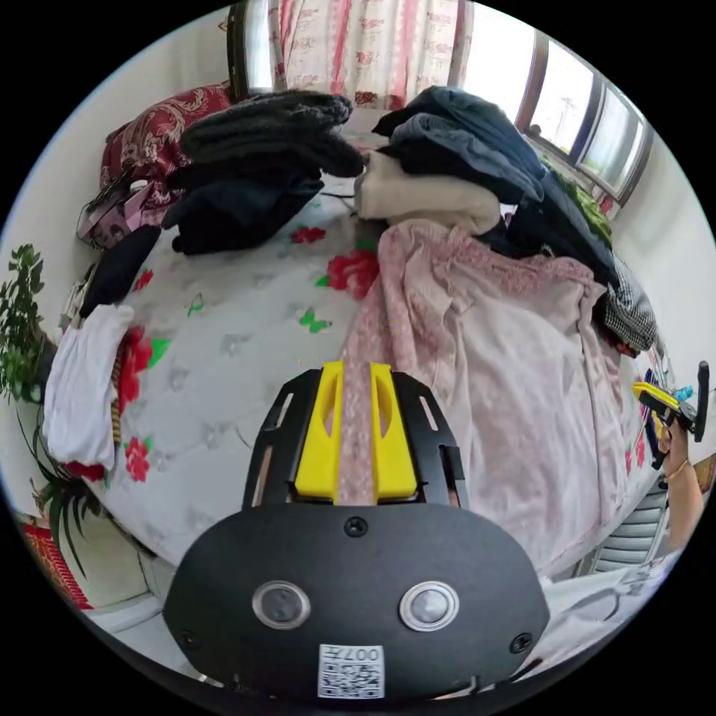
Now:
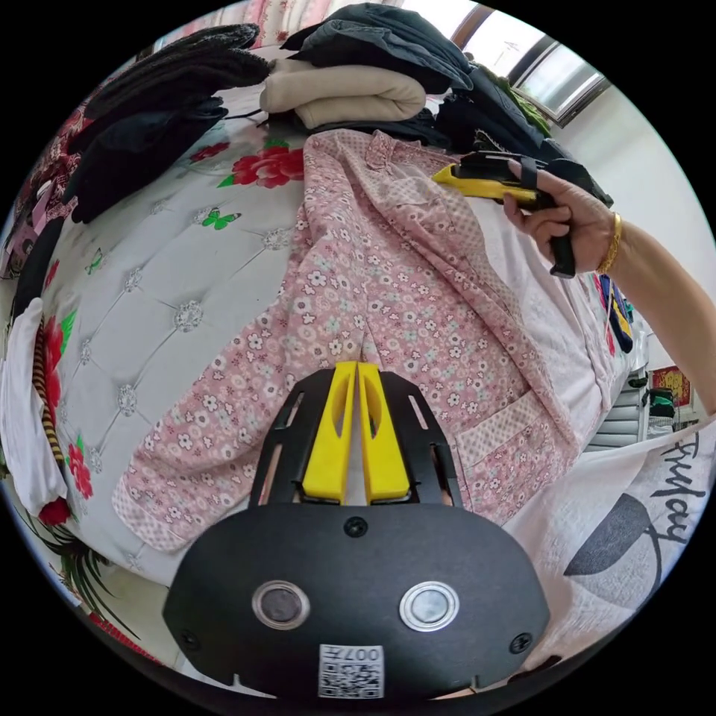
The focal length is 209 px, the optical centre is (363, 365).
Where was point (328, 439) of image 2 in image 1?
moved
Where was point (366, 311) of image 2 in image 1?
hidden
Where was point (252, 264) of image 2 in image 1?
hidden
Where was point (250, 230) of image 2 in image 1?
[338, 340]
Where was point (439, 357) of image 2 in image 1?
hidden
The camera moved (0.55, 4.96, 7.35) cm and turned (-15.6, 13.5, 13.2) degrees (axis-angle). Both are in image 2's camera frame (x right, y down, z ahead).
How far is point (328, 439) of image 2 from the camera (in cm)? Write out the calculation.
Same point in image 1: it moved, so can't triangulate
Depth ≈ 7.7 cm
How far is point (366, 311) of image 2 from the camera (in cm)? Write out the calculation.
Same point in image 1: hidden, so can't triangulate
Depth ≈ 17.3 cm
